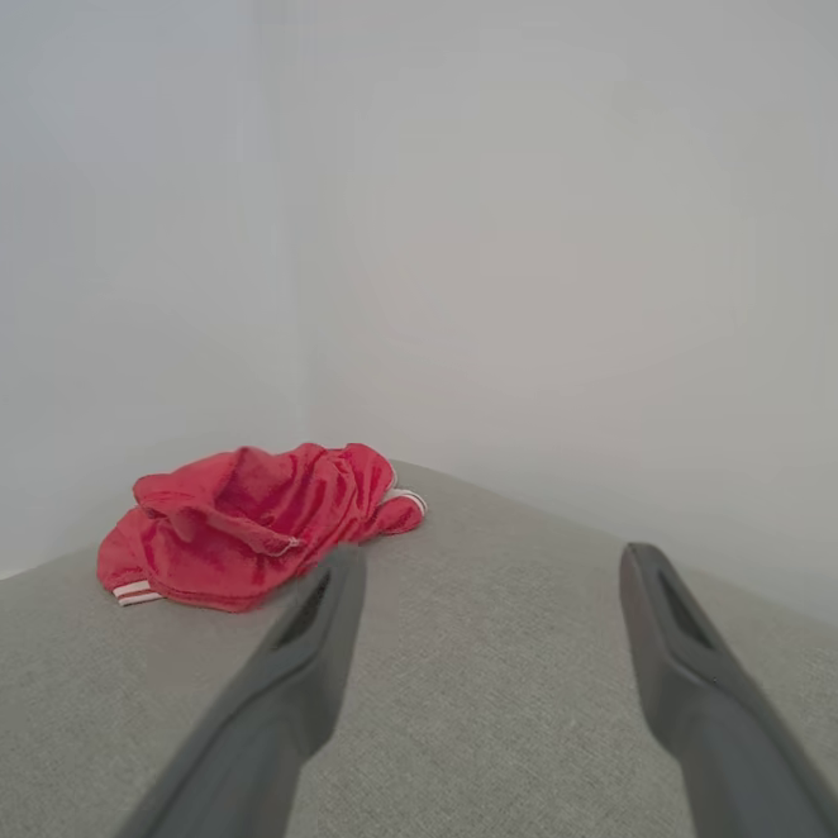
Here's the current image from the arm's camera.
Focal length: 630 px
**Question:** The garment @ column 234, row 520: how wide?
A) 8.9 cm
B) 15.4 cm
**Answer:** A

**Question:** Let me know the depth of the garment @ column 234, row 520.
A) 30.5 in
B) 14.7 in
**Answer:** B

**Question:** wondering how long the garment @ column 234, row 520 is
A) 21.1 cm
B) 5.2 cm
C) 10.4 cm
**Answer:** A

